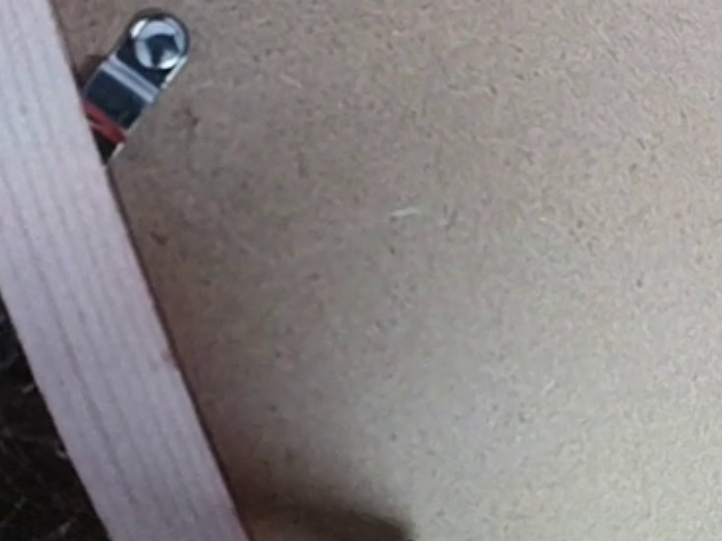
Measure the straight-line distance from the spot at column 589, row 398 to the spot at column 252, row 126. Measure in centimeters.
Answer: 7.5 centimetres.
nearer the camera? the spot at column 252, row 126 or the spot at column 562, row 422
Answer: The spot at column 252, row 126.
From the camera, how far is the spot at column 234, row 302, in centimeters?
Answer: 9.4 centimetres.
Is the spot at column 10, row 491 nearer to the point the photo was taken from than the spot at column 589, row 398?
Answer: Yes.
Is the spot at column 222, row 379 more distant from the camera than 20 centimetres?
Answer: No.
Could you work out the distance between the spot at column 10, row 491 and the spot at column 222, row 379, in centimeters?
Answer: 3.6 centimetres.
